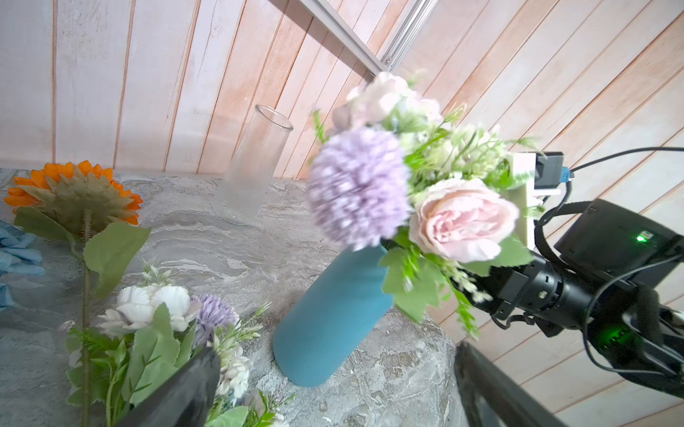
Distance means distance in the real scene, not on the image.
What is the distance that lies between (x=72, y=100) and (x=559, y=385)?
3.523ft

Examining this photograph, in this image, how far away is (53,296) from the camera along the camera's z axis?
0.801 ft

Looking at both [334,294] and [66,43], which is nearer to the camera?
[334,294]

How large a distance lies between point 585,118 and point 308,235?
2.135ft

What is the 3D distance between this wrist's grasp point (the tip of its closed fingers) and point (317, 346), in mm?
210

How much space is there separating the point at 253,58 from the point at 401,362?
0.62 metres

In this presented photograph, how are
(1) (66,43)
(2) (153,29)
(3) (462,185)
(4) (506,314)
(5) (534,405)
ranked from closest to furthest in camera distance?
1. (5) (534,405)
2. (3) (462,185)
3. (4) (506,314)
4. (1) (66,43)
5. (2) (153,29)

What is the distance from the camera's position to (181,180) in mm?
465

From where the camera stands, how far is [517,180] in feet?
0.71

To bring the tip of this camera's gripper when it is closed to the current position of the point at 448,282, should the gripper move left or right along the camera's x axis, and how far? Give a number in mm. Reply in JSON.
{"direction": "right", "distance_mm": 86}

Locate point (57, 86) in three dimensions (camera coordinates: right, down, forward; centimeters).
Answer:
(-37.0, -16.8, 31.9)

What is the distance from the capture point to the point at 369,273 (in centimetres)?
24.2

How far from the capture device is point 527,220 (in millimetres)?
217

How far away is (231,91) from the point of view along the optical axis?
1.572 ft

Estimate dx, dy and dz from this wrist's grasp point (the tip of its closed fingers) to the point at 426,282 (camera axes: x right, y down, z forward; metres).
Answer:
(0.067, -0.008, 0.080)

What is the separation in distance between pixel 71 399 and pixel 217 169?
0.47m

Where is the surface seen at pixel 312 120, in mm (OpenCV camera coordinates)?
(-64, -268, 690)

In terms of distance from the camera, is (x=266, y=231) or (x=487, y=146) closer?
(x=487, y=146)

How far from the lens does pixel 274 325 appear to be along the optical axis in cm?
36.1

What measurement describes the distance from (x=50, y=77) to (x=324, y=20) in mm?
423

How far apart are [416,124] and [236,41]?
1.422 feet

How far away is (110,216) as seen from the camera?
0.970 feet

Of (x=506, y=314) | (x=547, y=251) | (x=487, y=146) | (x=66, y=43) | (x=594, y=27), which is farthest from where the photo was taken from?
(x=594, y=27)

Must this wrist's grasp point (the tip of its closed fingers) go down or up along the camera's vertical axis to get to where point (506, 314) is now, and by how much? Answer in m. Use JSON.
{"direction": "down", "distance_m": 0.029}

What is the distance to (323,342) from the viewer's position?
279mm

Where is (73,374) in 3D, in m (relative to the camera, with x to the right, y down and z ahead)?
(-0.198, 0.109, 0.180)

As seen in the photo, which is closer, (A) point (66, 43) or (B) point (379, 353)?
(A) point (66, 43)
